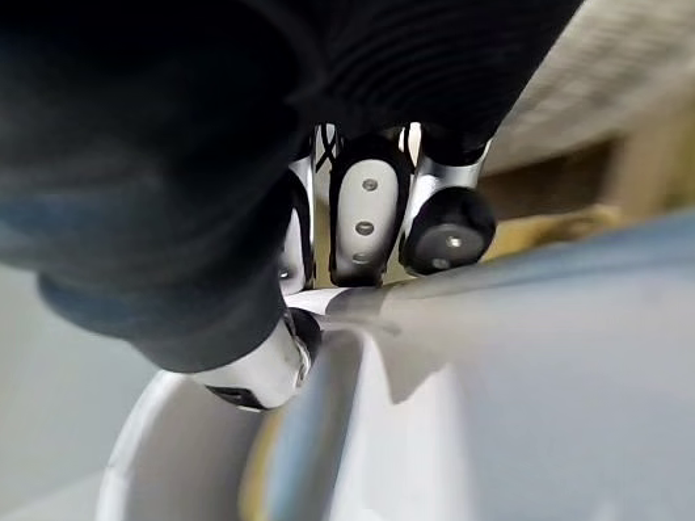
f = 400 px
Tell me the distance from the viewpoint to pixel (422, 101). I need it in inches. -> 2.8
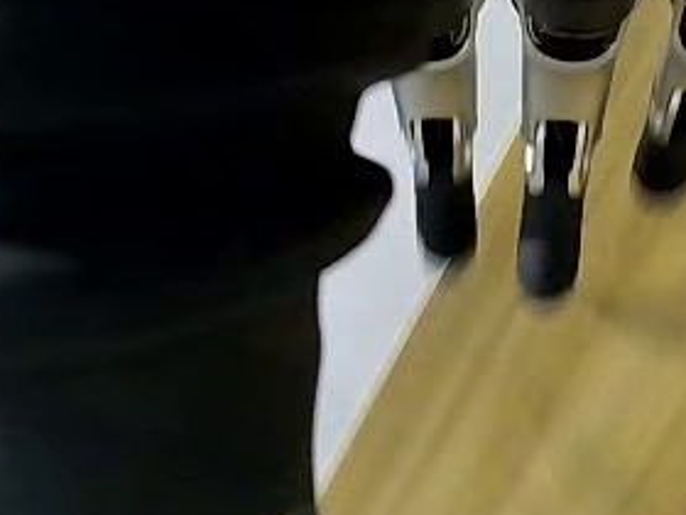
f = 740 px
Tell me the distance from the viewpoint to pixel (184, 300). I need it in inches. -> 2.0
